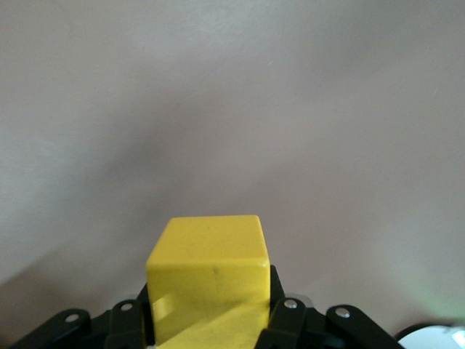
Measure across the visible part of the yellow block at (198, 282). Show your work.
Physical span ≈ 5.0 cm
Edge pixels: (147, 282), (269, 282)
Span in pixels = 269 - 147 = 122 px
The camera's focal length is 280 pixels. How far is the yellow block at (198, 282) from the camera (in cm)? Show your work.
Depth = focal length · physical span / span in pixels = 280 · 5.0 / 122 = 11.5 cm
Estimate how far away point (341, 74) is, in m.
0.35
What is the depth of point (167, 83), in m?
0.33
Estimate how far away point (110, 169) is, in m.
0.37
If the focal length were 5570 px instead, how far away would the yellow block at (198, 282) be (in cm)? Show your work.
Depth = focal length · physical span / span in pixels = 5570 · 5.0 / 122 = 228.3 cm
